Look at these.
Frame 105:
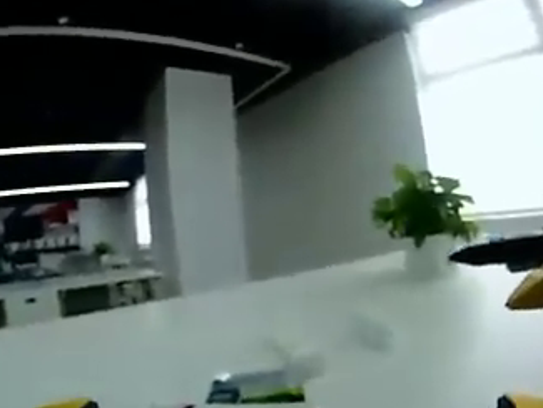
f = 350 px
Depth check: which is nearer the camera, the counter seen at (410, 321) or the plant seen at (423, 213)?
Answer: the counter
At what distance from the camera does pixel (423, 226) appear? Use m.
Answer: 1.04m
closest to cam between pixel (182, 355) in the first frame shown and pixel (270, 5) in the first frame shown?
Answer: pixel (182, 355) in the first frame shown
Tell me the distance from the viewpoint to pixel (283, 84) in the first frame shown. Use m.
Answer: 3.82m
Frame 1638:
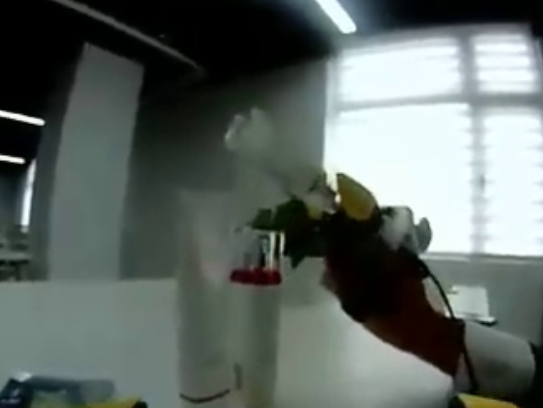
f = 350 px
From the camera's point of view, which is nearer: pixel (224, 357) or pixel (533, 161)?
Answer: pixel (224, 357)
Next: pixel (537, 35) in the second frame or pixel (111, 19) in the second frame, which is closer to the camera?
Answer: pixel (537, 35) in the second frame
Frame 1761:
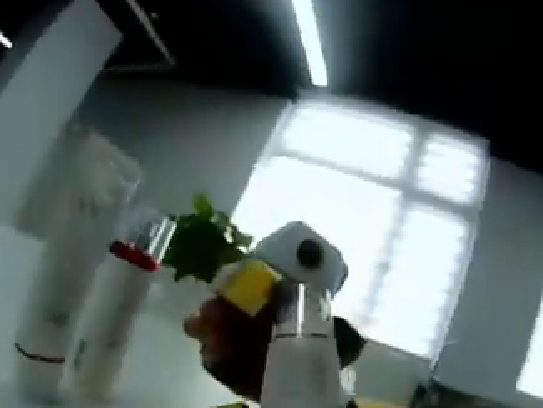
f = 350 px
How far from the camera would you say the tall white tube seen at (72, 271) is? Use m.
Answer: 0.21m
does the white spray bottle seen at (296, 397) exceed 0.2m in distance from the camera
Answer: no
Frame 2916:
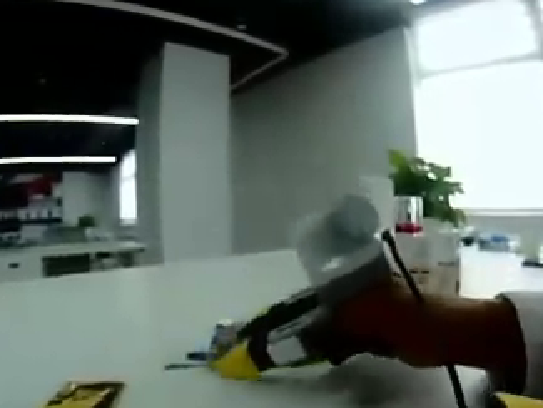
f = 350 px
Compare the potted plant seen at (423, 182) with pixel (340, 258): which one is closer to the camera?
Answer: pixel (340, 258)
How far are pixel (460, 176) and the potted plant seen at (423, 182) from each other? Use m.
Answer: 1.59m
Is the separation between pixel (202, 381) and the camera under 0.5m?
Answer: yes
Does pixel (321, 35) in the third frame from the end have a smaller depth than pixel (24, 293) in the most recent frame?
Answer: no
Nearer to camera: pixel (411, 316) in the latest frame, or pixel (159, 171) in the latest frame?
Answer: pixel (411, 316) in the latest frame
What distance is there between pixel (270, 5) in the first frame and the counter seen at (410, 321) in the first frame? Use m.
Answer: 2.90m
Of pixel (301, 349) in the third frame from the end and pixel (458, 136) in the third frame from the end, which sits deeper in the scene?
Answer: pixel (458, 136) in the third frame from the end
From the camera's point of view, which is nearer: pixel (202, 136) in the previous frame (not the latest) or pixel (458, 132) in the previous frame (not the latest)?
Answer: pixel (458, 132) in the previous frame (not the latest)
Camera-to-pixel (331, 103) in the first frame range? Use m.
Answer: 3.29m
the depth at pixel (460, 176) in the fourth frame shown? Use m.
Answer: 2.42m
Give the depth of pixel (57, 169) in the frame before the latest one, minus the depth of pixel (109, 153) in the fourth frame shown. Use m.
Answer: -1.81m
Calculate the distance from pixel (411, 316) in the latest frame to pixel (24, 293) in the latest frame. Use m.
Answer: 0.82m
